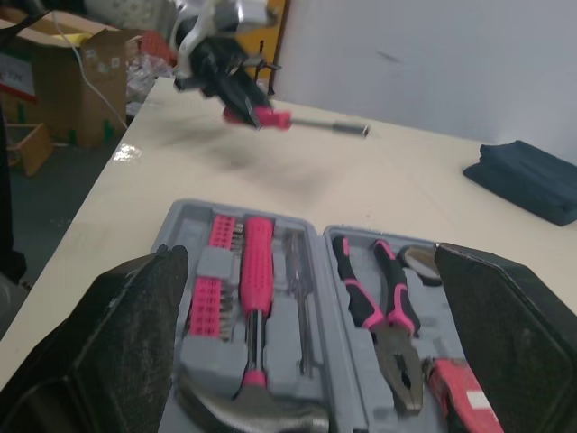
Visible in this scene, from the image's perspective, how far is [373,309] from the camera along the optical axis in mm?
237

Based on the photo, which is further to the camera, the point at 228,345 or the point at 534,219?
the point at 534,219

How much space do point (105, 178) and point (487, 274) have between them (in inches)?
13.33

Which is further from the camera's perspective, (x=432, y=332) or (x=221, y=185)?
(x=221, y=185)

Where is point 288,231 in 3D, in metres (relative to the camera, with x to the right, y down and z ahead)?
(-0.001, 0.011, 0.299)

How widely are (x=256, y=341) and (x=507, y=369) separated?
0.494ft

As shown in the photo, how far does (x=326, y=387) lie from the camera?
7.33 inches

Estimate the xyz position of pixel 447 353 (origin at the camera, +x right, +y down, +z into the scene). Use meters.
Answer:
(0.101, 0.087, 0.228)

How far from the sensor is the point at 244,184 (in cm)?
38.1

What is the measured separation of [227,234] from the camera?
10.71 inches

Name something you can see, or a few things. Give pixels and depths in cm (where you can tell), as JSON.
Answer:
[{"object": "cardboard box", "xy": [54, 82]}, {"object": "hammer", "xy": [252, 419], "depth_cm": 16.1}]

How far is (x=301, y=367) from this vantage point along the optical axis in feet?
0.643

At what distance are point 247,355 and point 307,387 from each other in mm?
36

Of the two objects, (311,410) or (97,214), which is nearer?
(311,410)

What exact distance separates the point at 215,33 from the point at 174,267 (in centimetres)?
34.1

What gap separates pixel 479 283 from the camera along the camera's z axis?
78 mm

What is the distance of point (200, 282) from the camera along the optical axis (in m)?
0.224

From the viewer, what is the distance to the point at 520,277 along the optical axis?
0.068 metres
